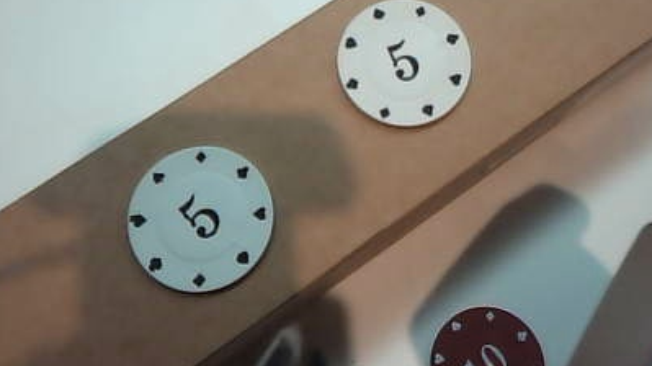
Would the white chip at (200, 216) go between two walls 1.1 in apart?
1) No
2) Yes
1)

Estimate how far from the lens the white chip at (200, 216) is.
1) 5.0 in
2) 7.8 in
2)

